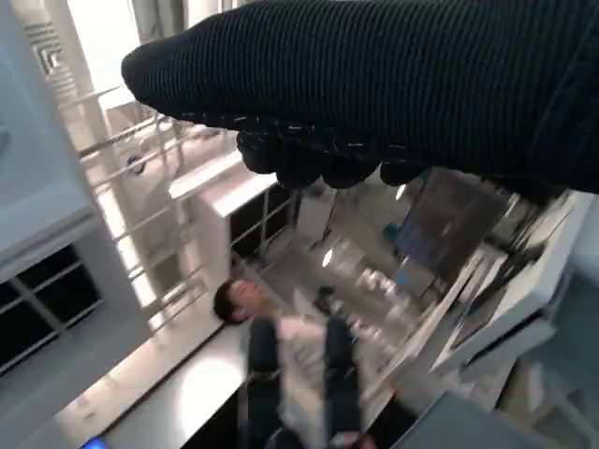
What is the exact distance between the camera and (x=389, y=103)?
0.060 meters

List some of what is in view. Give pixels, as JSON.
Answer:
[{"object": "person", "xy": [282, 354]}]
